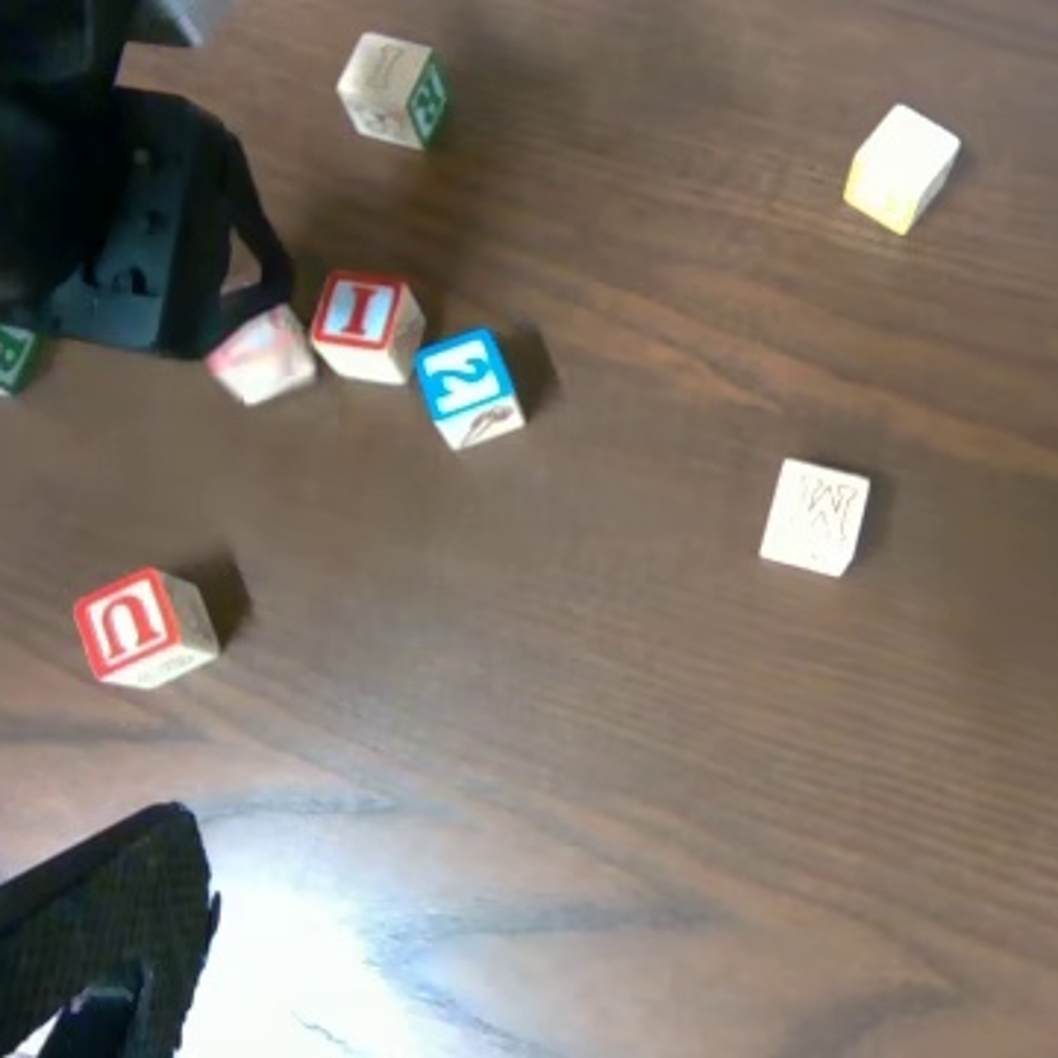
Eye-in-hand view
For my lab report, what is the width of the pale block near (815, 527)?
Approx. 30 mm
